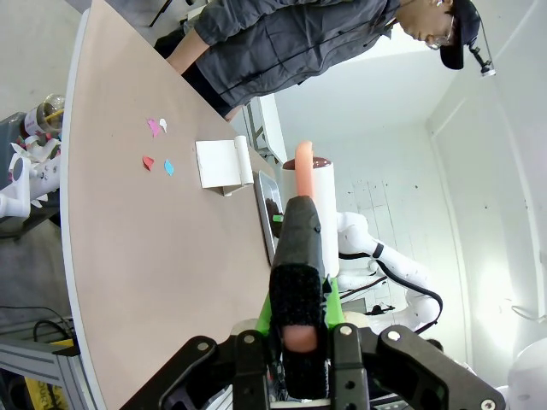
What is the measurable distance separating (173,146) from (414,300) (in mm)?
990

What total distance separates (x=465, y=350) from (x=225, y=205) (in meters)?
4.32

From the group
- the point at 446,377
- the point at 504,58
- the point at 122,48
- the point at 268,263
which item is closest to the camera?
the point at 446,377

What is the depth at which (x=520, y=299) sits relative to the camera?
2153mm

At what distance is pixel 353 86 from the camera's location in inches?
125.60

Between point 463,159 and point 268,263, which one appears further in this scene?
point 463,159

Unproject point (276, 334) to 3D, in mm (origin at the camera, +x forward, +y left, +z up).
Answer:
(113, 1, -43)

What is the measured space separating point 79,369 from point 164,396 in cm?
42.8

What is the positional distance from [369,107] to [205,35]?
3.33 m

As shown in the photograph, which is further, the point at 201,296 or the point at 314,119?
the point at 314,119

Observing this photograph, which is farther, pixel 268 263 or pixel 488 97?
pixel 488 97

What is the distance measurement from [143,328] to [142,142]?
263mm

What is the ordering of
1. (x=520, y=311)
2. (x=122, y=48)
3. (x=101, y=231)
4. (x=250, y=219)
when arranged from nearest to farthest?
(x=101, y=231), (x=122, y=48), (x=250, y=219), (x=520, y=311)

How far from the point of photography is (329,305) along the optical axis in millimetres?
125

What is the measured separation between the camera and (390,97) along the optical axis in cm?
336.6

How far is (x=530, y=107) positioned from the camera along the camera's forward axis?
1613mm

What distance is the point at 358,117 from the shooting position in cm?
381.2

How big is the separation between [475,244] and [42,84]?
4.04m

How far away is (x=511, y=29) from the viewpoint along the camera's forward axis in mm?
1476

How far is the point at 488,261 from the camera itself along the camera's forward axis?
2.80 metres

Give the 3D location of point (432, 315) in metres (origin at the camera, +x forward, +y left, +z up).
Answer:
(1.018, -0.565, -0.352)

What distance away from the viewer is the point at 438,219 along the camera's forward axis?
3.82 metres

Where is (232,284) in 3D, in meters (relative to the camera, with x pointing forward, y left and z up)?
(0.662, 0.106, -0.139)
